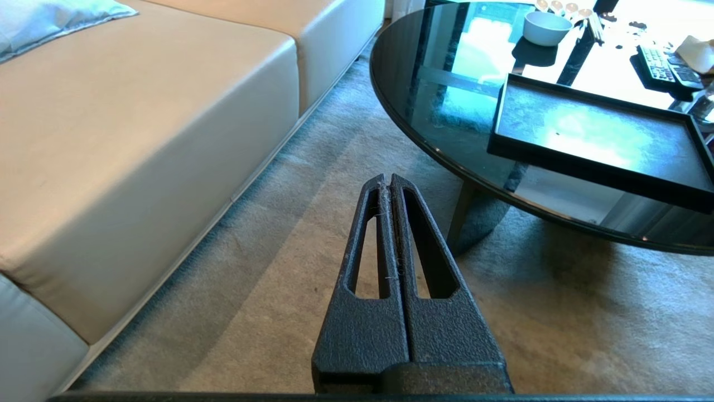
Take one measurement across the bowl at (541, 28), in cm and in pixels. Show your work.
Physical span ~ 10.2 cm
Endpoints: (524, 24), (565, 34)
Span in pixels = sqrt((565 - 524)**2 + (34 - 24)**2) = 42 px
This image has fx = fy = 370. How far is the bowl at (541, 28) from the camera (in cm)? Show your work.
Distance from the camera = focal length * physical span / span in pixels = 370 * 10.2 / 42 = 89.9 cm
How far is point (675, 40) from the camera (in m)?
0.995
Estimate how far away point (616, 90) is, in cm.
79.7
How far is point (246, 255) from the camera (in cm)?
97.0
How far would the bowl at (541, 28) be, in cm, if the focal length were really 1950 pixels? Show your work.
Distance from the camera = focal length * physical span / span in pixels = 1950 * 10.2 / 42 = 473.6 cm
